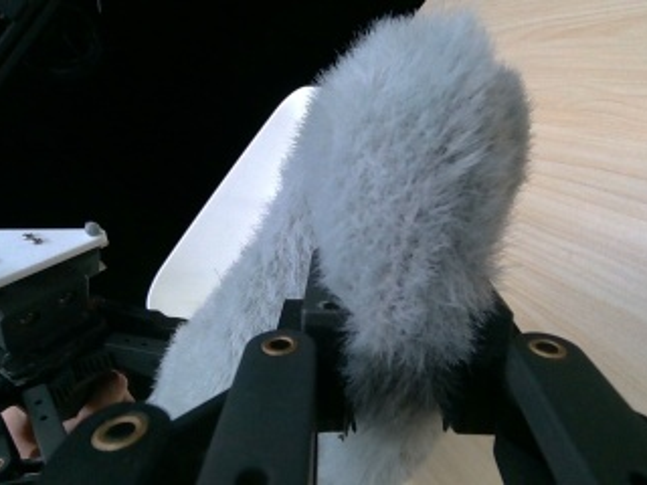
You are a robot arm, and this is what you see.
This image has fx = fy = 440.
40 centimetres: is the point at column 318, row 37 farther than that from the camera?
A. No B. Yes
B.
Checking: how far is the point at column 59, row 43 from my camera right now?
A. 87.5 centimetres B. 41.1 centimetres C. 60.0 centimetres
A.
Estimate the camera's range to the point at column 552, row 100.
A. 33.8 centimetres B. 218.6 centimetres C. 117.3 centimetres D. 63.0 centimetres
A.
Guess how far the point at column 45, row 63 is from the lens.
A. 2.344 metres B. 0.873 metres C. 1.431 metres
B.
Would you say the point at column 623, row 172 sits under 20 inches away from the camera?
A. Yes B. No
A.
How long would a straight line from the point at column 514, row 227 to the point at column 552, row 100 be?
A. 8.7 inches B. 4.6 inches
B.
